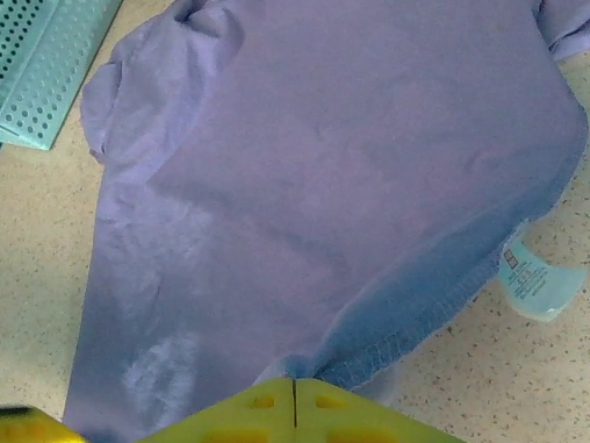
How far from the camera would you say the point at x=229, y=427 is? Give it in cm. Looking through the camera, the point at x=229, y=427 is about 7.0 centimeters away.
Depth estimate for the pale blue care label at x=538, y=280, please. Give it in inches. The pale blue care label at x=538, y=280 is at a depth of 12.2 inches.
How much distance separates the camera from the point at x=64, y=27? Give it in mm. The estimated depth of the point at x=64, y=27 from the camera is 617 millimeters.
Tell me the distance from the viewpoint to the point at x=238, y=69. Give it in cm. The point at x=238, y=69 appears at a camera distance of 52.0 centimeters.
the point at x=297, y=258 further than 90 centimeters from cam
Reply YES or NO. NO
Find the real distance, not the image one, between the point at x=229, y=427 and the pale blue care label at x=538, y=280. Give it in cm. The distance of the point at x=229, y=427 from the pale blue care label at x=538, y=280 is about 29.9 centimeters.
